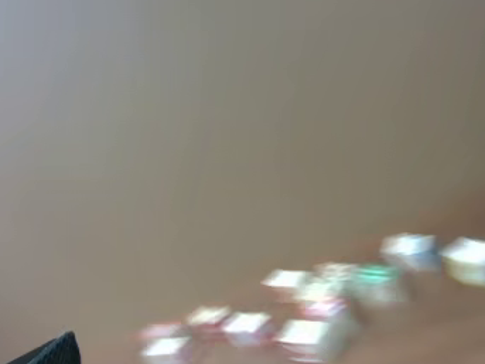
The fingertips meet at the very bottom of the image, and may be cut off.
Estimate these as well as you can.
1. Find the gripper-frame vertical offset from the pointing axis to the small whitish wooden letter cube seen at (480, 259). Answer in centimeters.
down by 16.2 cm
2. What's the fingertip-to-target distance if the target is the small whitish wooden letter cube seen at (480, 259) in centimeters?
37.1 cm
